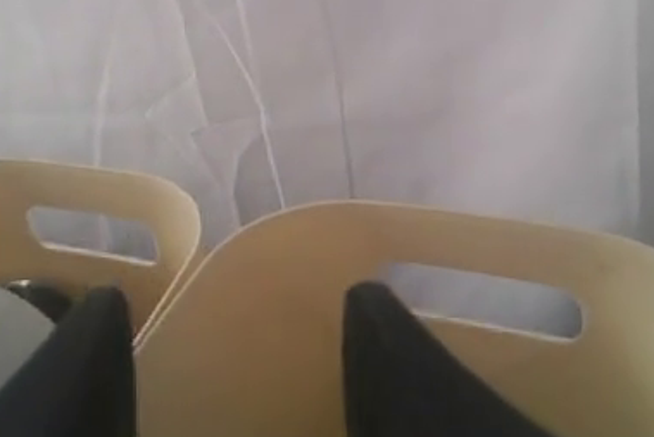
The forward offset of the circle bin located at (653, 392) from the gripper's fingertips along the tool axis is 13 cm.
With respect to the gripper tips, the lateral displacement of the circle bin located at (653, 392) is 14 cm to the right.
